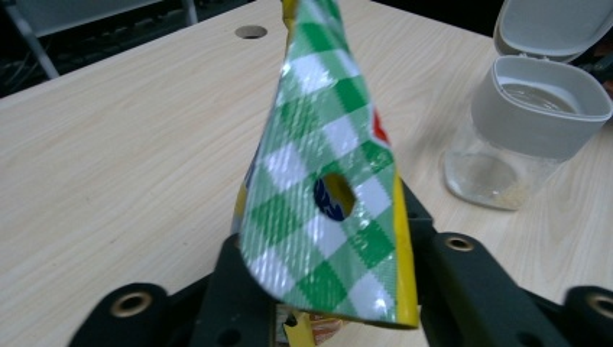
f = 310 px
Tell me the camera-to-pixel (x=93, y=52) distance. 67.3 in
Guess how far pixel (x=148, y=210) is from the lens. 10.1 in
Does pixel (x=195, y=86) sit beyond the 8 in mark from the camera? yes
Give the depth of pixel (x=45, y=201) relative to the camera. 10.2 in
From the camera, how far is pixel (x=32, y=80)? 57.7 in
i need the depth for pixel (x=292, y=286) 2.0 in
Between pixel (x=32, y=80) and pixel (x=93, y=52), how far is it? 13.9 in
